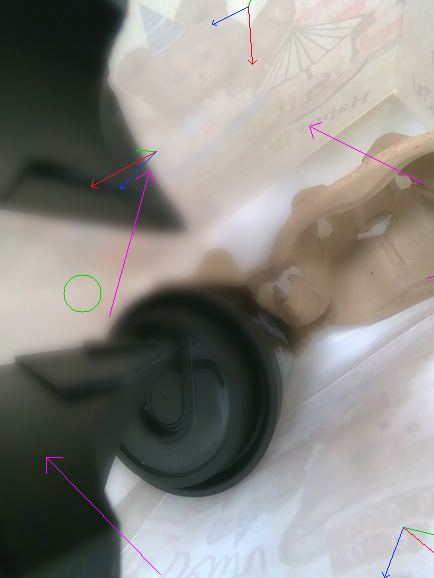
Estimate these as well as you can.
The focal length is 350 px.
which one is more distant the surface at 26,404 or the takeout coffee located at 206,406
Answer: The takeout coffee located at 206,406
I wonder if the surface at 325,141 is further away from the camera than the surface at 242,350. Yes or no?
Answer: Yes
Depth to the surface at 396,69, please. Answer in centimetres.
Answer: 20.3 centimetres
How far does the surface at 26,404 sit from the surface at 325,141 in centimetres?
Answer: 22.6 centimetres
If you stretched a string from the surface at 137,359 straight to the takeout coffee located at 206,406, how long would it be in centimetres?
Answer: 4.8 centimetres
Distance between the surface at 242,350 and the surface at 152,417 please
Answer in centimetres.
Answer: 4.6 centimetres
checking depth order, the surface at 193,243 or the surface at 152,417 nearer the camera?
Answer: The surface at 152,417
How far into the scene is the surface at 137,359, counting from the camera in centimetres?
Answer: 10.3 centimetres
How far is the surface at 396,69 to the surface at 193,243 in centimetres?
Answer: 16.7 centimetres
